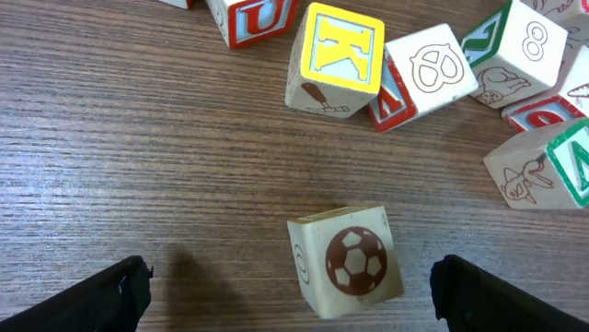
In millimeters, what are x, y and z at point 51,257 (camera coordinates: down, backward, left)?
(32, -105, 86)

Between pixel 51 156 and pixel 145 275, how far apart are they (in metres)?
0.059

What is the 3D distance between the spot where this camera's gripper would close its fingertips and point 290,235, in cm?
2.8

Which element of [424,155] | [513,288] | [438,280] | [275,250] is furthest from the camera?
[424,155]

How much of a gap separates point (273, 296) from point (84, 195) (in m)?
0.081

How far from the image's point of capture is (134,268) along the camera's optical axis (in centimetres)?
8.7

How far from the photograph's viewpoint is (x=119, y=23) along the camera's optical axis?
12.1 cm

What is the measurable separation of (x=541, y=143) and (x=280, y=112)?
108 mm

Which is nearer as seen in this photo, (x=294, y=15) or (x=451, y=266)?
(x=451, y=266)

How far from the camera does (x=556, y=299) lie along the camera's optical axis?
0.145 m

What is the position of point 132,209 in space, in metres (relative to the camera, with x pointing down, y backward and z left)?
(0.016, -0.112, 0.061)

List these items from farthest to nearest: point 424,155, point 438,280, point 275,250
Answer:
point 424,155
point 275,250
point 438,280

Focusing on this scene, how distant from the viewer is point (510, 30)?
122mm

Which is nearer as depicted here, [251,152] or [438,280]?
[438,280]

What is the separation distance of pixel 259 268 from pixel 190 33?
10.2 centimetres

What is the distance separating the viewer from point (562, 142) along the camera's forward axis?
0.389ft

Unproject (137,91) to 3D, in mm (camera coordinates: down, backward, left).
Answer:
(-30, -118, 63)

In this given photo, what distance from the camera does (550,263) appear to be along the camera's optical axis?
5.81 inches

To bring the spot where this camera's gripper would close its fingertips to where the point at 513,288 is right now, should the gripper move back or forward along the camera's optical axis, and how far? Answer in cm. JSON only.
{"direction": "back", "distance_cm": 2.6}

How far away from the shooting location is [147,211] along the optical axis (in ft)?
0.371

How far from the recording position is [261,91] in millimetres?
129

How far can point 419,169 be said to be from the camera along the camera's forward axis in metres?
0.140

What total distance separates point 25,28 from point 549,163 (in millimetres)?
211

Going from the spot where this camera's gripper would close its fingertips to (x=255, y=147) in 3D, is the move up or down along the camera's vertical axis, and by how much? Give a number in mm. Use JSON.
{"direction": "up", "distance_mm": 42}

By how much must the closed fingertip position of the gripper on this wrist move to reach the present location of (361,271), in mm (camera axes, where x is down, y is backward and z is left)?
(-1, 1, -22)

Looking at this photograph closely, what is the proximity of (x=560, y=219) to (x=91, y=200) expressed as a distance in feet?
0.713

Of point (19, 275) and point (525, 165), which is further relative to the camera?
point (525, 165)
